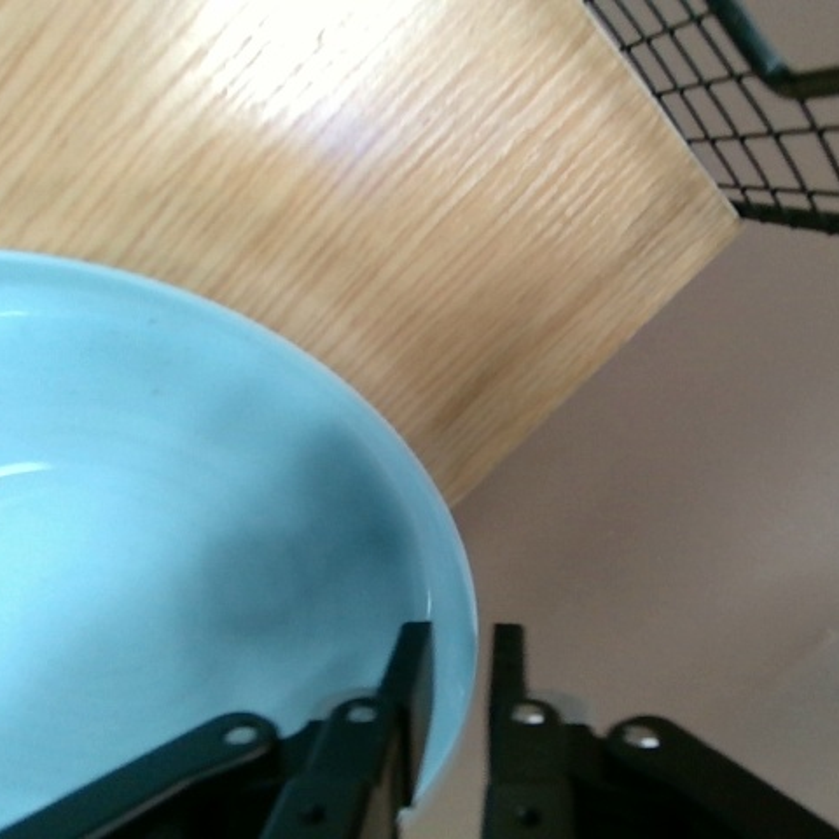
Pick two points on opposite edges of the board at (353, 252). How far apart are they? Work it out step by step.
Real span ≈ 14.7 cm
Endpoints: (46, 252), (717, 252)
Apparent span = 717 − 46 = 671 px
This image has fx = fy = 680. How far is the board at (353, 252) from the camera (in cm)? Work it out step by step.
Depth = focal length × real span ÷ apparent span = 680 × 14.7 ÷ 671 = 14.9 cm
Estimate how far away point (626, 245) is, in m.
0.157
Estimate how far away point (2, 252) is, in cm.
13.2
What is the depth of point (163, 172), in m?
0.136
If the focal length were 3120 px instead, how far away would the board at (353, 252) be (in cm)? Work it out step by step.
Depth = focal length × real span ÷ apparent span = 3120 × 14.7 ÷ 671 = 68.4 cm
